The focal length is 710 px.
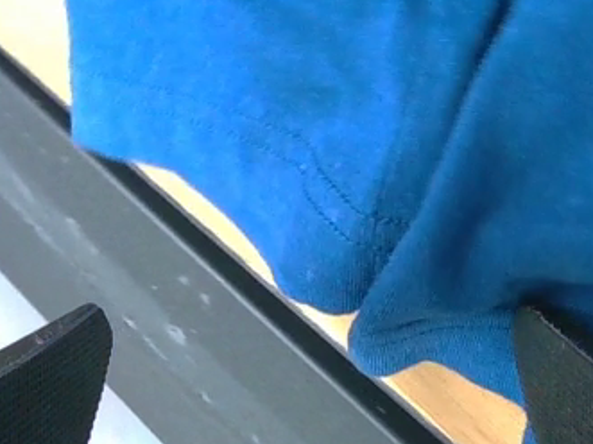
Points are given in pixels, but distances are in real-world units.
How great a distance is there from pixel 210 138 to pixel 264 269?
0.183 feet

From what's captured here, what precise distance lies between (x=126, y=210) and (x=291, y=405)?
88 mm

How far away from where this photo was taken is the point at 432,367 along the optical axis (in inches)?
6.94

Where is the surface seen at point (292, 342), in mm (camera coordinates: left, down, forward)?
(1, 37, 215)

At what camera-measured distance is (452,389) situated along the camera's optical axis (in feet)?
0.575

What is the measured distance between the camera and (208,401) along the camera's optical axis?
0.272 m

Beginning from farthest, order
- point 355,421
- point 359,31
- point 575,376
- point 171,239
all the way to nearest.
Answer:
point 171,239, point 355,421, point 359,31, point 575,376

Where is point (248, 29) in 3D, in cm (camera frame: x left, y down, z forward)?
(1.0, -4.1, 15.0)

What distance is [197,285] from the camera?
238 millimetres

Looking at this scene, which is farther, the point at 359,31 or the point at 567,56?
the point at 359,31

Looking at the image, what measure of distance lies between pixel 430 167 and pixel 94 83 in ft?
0.311

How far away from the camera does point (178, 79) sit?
165mm

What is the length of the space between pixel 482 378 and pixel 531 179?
0.053 m

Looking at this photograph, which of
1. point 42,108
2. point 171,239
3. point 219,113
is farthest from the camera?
point 42,108

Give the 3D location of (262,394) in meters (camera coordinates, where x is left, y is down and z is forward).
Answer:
(0.011, 0.059, 0.241)

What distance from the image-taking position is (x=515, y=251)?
129 mm

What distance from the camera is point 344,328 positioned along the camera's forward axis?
193mm

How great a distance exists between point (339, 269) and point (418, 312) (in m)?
0.020

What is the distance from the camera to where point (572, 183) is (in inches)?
4.72

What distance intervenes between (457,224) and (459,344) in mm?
32

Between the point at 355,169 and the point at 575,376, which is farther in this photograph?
the point at 355,169

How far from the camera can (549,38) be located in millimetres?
112

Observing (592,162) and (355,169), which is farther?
(355,169)
